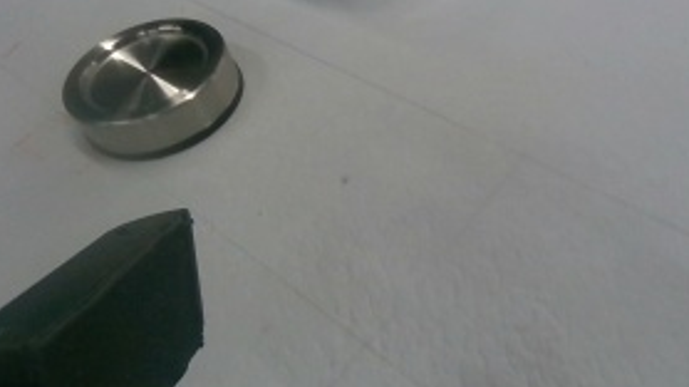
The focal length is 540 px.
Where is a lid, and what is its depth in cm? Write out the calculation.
Pixel: (152, 85)
Opposite edges: (82, 128), (225, 49)
Apparent size = √((225 - 82)² + (128 - 49)²) = 163 px
True size ≈ 6.6 cm
Distance = focal length · true size / apparent size = 540 · 6.6 / 163 = 21.9 cm
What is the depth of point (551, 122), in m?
0.21
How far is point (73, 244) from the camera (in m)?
0.20
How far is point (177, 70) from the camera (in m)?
0.23
